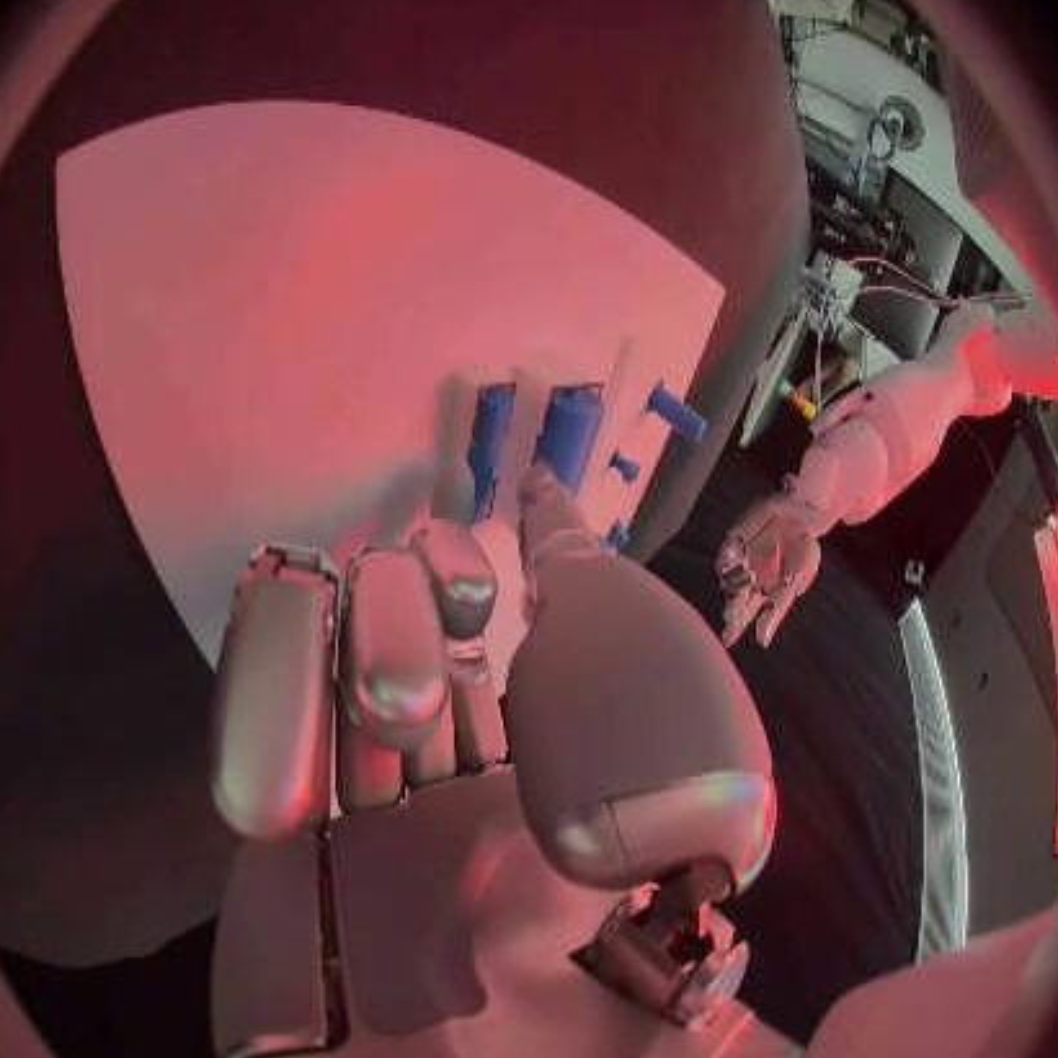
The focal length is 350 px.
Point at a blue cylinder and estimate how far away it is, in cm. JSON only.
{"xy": [574, 416], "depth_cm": 13.9}
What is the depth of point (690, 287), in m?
0.204
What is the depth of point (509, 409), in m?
0.132
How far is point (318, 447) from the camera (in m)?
0.099
